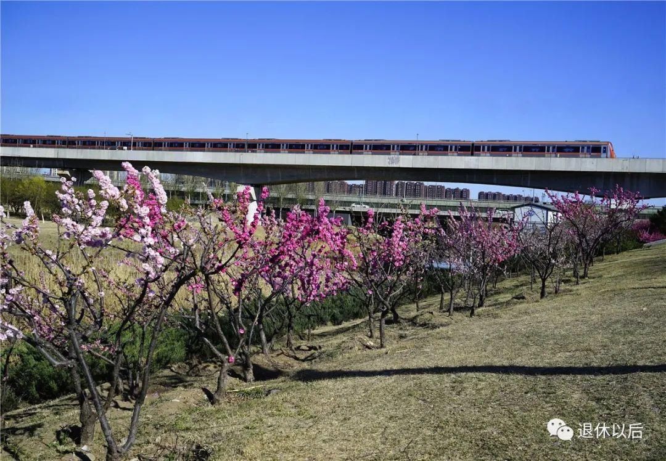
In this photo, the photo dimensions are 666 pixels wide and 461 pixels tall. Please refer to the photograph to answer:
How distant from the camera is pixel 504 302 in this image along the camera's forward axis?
47.9ft

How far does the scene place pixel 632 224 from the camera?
1002 inches

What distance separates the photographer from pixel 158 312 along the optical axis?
756 cm

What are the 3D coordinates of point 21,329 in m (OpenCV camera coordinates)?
(-4.10, 1.30, 8.22)

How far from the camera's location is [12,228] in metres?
5.45

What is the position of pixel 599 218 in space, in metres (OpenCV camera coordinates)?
(7.96, -0.36, 18.64)

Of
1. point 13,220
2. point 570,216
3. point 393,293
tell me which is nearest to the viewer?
point 393,293

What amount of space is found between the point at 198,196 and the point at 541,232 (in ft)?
114

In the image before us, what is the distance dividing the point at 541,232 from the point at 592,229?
4.44 m

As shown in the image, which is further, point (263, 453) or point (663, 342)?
point (663, 342)

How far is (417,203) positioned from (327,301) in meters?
28.3

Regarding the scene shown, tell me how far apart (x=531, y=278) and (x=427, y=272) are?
3095 mm

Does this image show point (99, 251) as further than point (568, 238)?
No

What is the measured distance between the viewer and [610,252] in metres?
28.5

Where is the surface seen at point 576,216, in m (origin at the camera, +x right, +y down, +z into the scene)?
(7.14, -0.41, 18.28)

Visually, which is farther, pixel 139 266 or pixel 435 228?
pixel 435 228

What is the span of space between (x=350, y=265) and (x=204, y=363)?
3466 mm

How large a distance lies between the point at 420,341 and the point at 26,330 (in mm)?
5781

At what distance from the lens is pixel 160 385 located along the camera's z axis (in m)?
8.55

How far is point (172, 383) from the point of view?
28.9ft

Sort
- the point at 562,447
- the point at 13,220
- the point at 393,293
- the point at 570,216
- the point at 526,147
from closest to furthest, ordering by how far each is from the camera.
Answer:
the point at 562,447, the point at 393,293, the point at 570,216, the point at 13,220, the point at 526,147

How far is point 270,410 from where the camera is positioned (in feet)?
22.3

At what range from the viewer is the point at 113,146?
4684 cm
